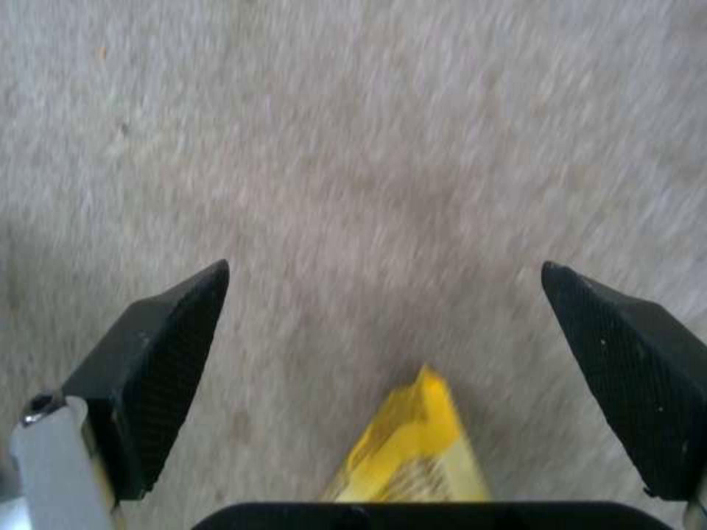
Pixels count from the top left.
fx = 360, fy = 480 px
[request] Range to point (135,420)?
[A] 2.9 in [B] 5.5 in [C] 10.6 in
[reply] [A]
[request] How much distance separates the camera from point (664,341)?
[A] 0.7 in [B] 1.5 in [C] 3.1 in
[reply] [C]
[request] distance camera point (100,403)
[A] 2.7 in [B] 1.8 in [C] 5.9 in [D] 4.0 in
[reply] [A]
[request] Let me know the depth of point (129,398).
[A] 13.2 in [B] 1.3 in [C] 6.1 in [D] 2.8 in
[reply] [D]
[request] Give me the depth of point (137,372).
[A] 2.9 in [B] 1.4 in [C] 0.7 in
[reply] [A]
